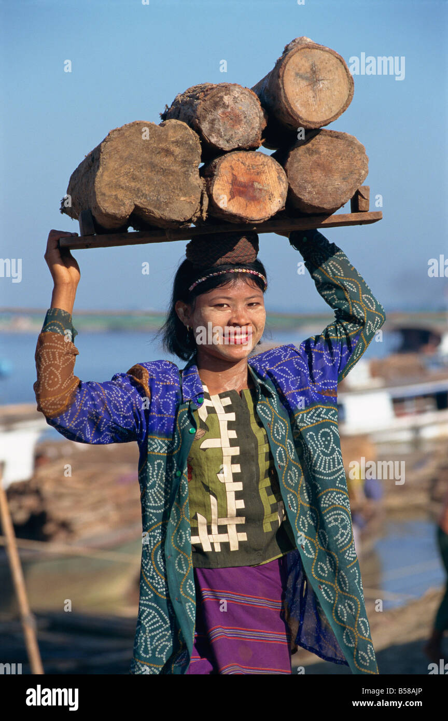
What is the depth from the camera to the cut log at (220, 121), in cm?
255.3
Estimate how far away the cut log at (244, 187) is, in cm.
252.1
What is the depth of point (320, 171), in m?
2.633
